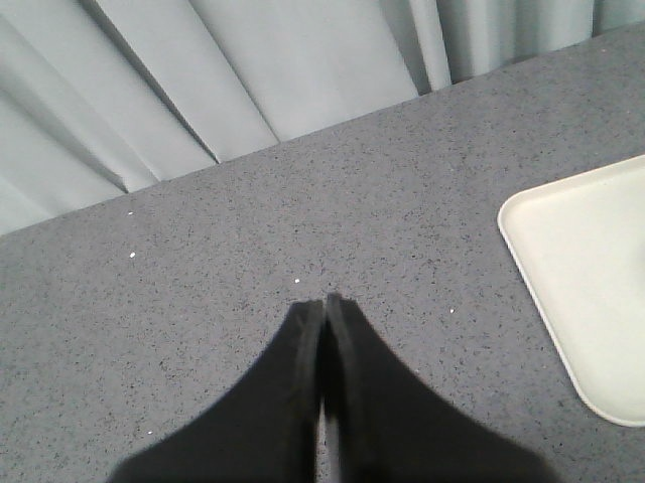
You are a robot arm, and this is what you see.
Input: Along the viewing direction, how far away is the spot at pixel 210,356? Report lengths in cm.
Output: 48.6
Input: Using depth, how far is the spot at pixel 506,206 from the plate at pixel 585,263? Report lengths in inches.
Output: 3.3
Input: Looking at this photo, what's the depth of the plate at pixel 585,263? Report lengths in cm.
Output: 42.2
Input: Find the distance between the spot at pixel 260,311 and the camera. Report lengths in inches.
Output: 19.7
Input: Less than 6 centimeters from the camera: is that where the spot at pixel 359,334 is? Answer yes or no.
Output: No
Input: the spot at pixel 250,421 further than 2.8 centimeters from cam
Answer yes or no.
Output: Yes
